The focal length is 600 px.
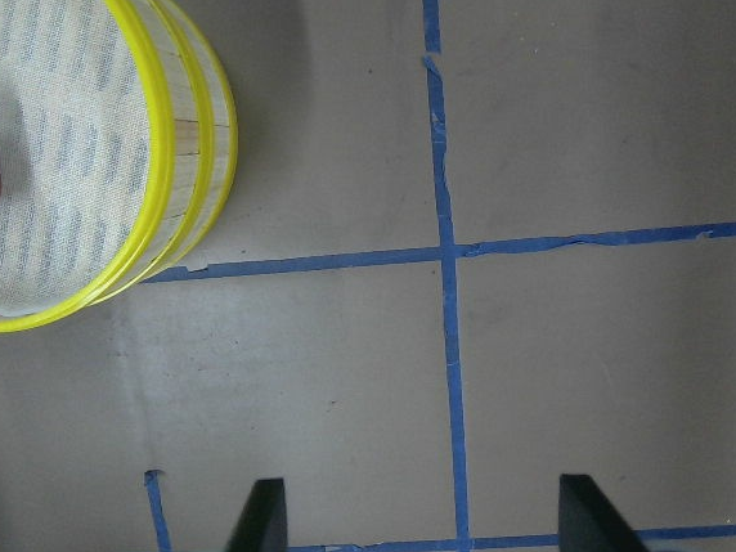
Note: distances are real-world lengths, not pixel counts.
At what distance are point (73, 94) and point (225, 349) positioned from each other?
0.662ft

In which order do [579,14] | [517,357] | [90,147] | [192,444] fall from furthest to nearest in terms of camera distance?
[192,444], [517,357], [579,14], [90,147]

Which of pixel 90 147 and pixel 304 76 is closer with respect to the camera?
pixel 90 147

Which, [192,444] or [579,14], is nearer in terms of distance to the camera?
[579,14]

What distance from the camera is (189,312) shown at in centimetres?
44.4

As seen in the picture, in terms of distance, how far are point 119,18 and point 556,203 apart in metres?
0.29

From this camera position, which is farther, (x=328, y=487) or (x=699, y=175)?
(x=328, y=487)

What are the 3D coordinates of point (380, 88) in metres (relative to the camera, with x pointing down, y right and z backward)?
(-0.125, 0.008, -0.402)

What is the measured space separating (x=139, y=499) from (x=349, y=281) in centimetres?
25.1

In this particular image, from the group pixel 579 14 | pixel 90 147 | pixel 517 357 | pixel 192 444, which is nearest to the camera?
pixel 90 147

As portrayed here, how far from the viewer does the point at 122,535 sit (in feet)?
1.61

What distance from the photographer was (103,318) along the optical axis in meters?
0.45

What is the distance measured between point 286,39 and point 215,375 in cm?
24.6

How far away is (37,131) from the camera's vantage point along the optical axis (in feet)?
1.10

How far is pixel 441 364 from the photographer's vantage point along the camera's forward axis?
441 mm

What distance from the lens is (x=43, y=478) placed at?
48.2 cm

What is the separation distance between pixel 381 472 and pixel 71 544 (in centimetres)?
26.8

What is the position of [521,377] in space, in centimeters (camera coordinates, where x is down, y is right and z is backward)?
(7.5, 11.4, -44.0)

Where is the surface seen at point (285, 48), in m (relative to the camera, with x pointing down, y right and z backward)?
(-0.151, -0.055, -0.400)

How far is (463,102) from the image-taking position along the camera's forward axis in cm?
40.0

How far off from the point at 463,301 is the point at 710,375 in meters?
0.19

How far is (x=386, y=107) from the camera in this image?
404 millimetres

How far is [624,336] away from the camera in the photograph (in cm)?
42.8
